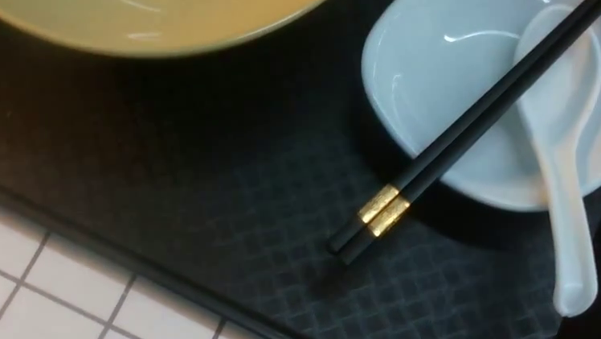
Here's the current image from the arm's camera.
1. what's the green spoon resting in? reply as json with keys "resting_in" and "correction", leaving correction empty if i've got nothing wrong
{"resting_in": "a white bowl", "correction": "the spoon is white, not green"}
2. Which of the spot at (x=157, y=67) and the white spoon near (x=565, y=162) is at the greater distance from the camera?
spot at (x=157, y=67)
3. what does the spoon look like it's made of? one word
ceramic
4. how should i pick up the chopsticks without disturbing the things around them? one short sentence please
grip both sticks together near the gold bands and lift them straight up so they don't drag the spoon or bowl.
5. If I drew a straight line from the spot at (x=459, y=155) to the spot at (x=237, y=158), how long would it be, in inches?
4.2
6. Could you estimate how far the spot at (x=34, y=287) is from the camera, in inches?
13.3
